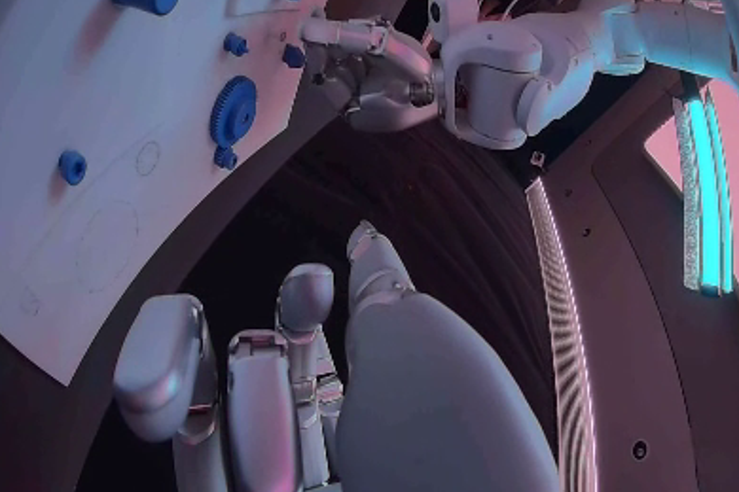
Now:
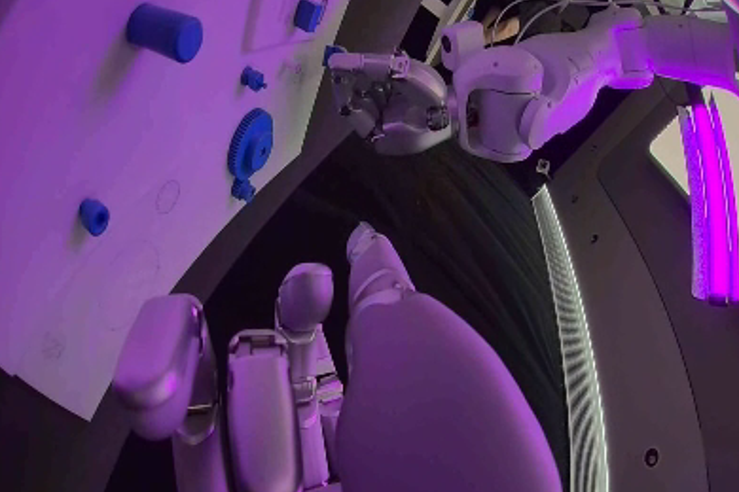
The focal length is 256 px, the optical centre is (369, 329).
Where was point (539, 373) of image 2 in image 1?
[529, 363]
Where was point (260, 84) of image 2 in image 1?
[243, 50]
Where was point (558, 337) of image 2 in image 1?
[548, 328]
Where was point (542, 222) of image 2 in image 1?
[536, 214]
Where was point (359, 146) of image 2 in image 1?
[351, 129]
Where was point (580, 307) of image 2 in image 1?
[571, 298]
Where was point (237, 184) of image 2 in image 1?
[220, 152]
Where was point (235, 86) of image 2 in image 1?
[218, 51]
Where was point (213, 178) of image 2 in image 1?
[194, 144]
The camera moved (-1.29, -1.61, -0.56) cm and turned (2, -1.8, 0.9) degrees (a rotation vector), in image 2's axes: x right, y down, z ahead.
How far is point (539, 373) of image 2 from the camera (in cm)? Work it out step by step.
Match in image 1: (529, 363)
Lens distortion: too large to triangulate
Depth by eye ≈ 111.5 cm
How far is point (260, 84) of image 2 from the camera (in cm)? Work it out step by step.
Match in image 1: (243, 50)
Lens distortion: too large to triangulate
Depth by eye ≈ 15.6 cm
